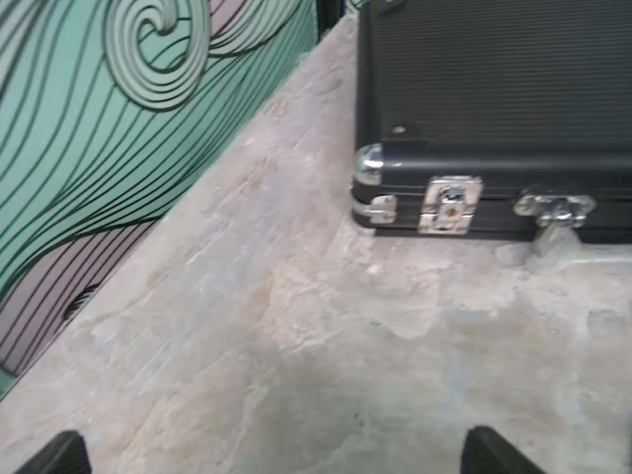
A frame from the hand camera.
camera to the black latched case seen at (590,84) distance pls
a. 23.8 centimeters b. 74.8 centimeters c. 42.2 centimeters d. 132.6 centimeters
a

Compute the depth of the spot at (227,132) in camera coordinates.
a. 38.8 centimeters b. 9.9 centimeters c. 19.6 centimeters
a

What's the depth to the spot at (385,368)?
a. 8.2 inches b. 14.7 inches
a

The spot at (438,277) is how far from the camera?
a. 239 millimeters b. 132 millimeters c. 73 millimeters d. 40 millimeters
a

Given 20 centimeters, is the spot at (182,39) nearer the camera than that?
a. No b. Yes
a

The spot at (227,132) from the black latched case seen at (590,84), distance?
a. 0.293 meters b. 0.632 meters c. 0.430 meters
a

